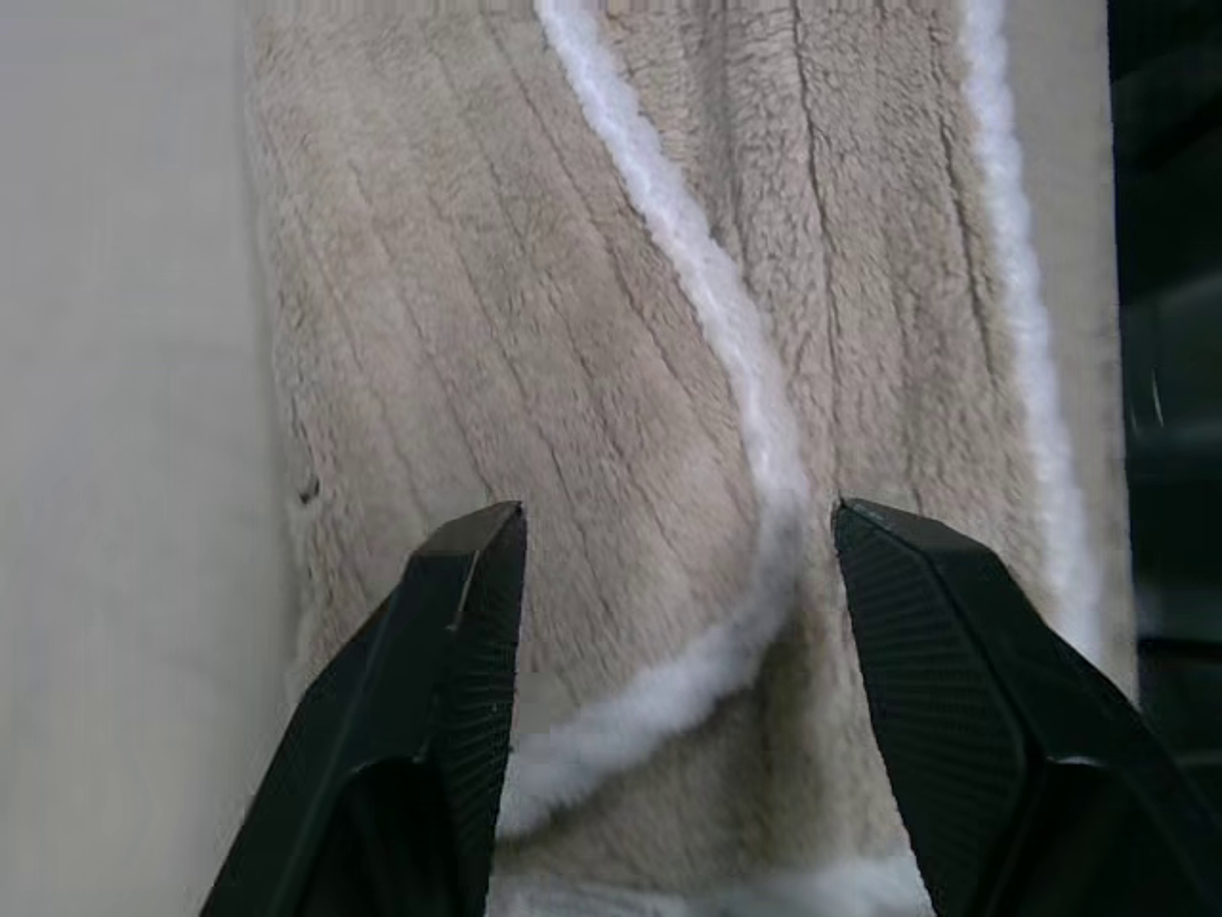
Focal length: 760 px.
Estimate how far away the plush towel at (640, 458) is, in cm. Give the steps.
True span: about 13.0 cm
Endpoints: (287, 458), (1121, 458)
Span in the image = 1121 - 287 = 834 px
Distance from the camera = focal length * true span / span in the image = 760 * 13.0 / 834 = 11.8 cm
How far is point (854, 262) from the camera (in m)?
0.12
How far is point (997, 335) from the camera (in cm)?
11.1
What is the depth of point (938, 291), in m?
0.11
